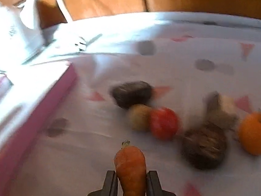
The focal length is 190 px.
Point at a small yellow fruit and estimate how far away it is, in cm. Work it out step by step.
Pixel: (138, 117)
Endpoints: (137, 131), (140, 104)
Size in pixels = sqrt((140 - 137)**2 + (131 - 104)**2) = 27 px
Real size ~ 2.6 cm
Distance = focal length * real size / size in pixels = 190 * 2.6 / 27 = 18.3 cm
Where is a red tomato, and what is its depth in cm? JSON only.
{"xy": [163, 122], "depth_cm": 16.9}
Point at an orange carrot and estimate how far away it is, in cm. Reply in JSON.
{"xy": [132, 182], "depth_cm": 11.4}
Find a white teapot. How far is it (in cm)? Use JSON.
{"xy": [12, 35], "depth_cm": 34.8}
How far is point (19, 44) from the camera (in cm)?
37.1
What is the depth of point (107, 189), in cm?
9.7
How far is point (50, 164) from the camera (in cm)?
18.1
